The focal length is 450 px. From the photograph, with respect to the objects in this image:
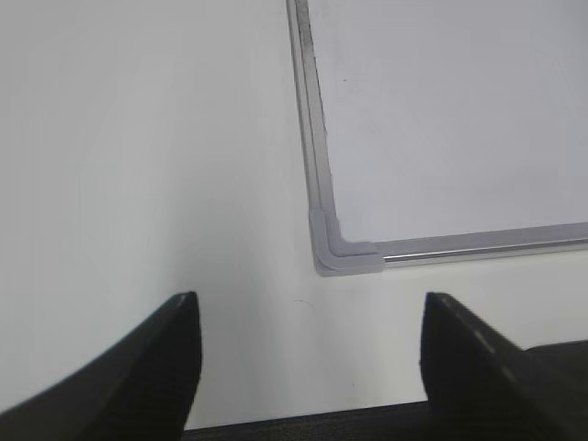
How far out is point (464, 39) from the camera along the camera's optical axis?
0.40 metres

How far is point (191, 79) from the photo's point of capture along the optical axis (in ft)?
1.32

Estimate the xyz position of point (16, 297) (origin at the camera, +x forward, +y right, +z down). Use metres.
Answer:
(0.330, -0.201, 0.066)

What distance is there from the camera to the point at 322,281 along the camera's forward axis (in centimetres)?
32.5

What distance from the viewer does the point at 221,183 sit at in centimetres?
36.0

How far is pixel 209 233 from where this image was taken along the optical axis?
0.34m

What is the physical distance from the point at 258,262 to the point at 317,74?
0.573ft

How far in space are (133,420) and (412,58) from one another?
380 mm

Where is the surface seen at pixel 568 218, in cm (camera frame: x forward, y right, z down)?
(32.9, 19.7, 0.9)

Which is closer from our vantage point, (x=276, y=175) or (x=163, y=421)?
(x=163, y=421)

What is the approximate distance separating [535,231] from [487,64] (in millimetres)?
151

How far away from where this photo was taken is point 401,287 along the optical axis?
32.0 cm

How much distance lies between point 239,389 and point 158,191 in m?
0.16

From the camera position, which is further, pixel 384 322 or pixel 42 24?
pixel 42 24

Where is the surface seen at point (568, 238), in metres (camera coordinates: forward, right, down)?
(0.321, 0.193, 0.023)

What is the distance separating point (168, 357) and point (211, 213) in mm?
259

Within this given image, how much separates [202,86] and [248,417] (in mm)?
269

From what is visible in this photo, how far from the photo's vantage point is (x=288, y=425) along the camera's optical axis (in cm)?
28.8

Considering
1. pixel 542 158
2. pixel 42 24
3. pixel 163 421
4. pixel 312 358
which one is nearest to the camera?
pixel 163 421

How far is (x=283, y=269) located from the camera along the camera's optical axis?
0.33 meters

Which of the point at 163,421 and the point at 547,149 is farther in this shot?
the point at 547,149

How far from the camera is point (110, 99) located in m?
0.40

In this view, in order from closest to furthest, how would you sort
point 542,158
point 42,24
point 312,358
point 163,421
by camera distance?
point 163,421
point 312,358
point 542,158
point 42,24
